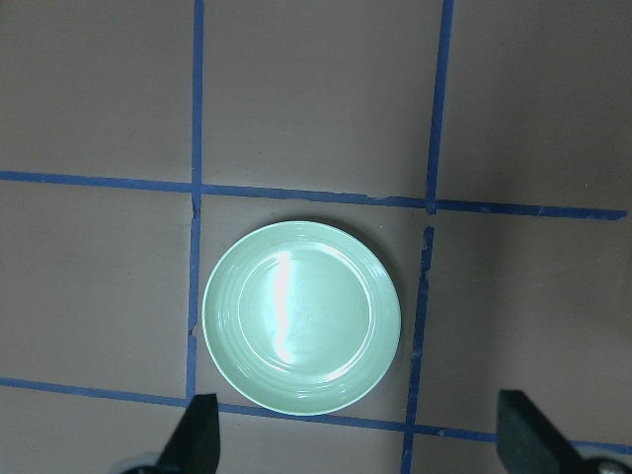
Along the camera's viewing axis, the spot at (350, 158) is 46.1cm out.
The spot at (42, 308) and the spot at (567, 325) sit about 56.8cm from each other.
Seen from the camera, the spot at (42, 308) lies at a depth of 51.6cm.
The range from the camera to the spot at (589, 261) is 45.3cm.
